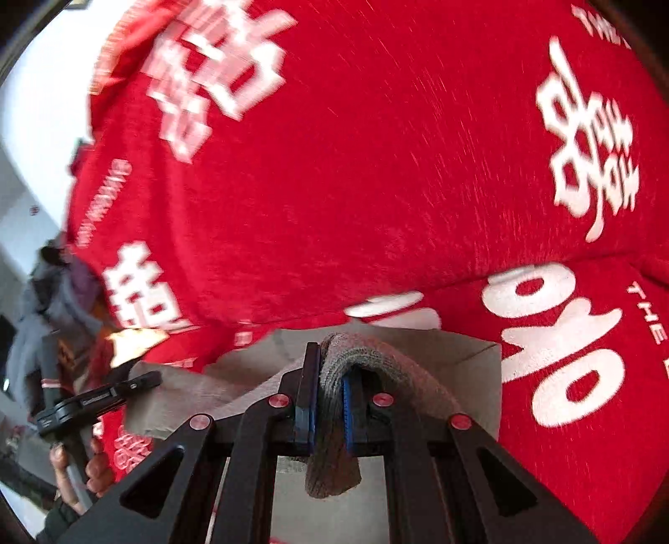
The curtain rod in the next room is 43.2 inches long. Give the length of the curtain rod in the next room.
The curtain rod in the next room is 43.2 inches long.

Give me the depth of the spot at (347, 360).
95 mm

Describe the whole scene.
A black two-jawed gripper pinches grey fabric in front of large red plush items printed with white characters and lettering. On the left, a hand is visible near another black device, with dark clothing or fabric blurred in the background.

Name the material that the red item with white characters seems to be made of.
Soft, plush-looking fabric

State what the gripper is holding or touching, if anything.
The gripper is pinching a piece of soft grey fabric between its black jaws.

